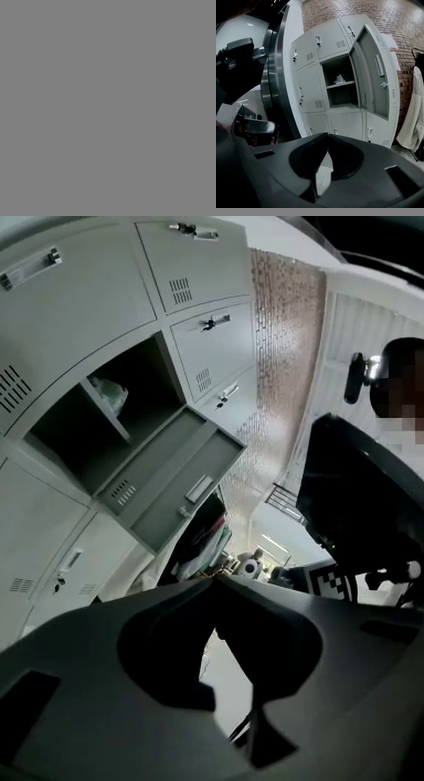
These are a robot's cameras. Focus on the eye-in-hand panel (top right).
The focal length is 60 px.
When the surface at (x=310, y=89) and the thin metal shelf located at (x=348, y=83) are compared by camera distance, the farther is the surface at (x=310, y=89).
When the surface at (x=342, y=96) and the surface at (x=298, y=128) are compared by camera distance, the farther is the surface at (x=342, y=96).
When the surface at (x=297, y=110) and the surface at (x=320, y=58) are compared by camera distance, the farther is the surface at (x=297, y=110).
